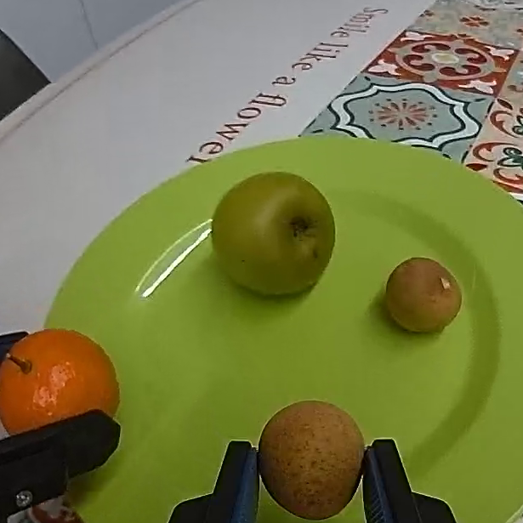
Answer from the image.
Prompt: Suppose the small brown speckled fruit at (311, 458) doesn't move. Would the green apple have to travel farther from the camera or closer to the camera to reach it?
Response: Closer.

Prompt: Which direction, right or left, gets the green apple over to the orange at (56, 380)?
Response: Left.

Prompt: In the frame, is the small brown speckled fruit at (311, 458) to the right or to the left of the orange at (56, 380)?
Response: Right.

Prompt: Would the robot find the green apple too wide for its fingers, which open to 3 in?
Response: No.

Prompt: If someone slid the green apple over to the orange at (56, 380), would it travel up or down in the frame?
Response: Down.

